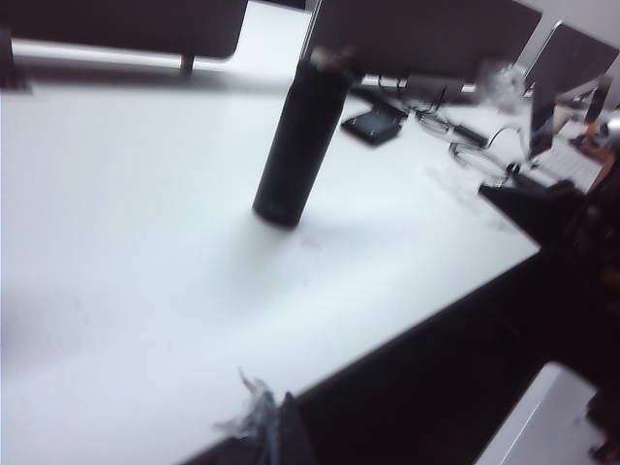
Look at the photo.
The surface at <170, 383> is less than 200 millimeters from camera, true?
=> no
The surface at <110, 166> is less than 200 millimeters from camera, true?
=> no
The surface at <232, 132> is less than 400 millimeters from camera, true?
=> no
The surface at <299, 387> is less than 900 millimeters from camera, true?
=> yes
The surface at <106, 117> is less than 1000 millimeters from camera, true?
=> yes
